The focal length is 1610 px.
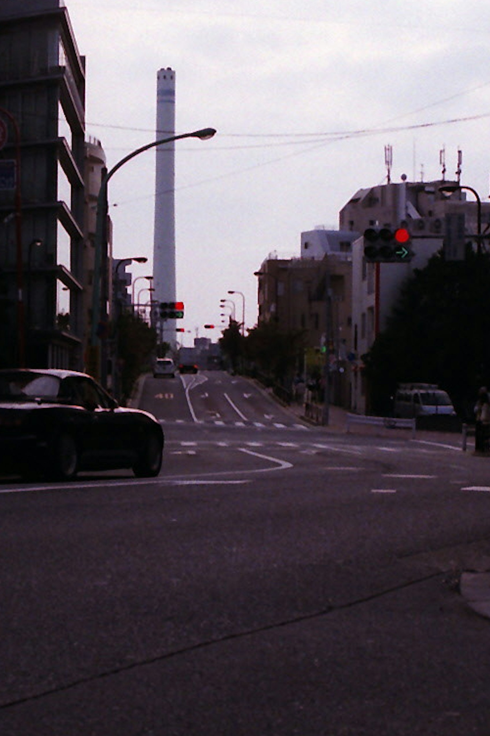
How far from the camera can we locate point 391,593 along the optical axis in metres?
8.90

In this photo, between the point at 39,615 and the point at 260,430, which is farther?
the point at 260,430

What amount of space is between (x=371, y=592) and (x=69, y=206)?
72.3 metres

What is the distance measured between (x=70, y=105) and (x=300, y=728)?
7525 cm

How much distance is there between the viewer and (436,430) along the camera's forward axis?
69.4 m

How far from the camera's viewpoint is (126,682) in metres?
6.30

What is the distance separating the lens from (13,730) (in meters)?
5.47

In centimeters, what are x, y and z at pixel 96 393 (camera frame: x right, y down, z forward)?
(-179, 31, 1932)

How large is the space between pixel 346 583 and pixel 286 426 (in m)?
63.7

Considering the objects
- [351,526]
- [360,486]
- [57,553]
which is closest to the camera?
[57,553]

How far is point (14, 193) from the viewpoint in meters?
43.3

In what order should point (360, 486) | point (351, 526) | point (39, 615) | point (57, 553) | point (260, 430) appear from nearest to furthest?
point (39, 615), point (57, 553), point (351, 526), point (360, 486), point (260, 430)

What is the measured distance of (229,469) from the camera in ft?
75.1

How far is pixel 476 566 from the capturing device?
10.0 m

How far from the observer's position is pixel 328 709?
5814mm

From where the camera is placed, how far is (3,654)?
6853 mm

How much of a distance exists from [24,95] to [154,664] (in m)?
67.7

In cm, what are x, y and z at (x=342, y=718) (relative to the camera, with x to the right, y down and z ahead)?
(34, 124, 566)

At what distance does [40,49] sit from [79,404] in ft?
183

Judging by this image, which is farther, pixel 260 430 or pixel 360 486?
pixel 260 430

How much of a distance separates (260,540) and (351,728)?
5.88 metres

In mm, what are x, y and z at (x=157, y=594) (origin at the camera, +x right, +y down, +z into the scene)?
(-471, 1225, 8667)
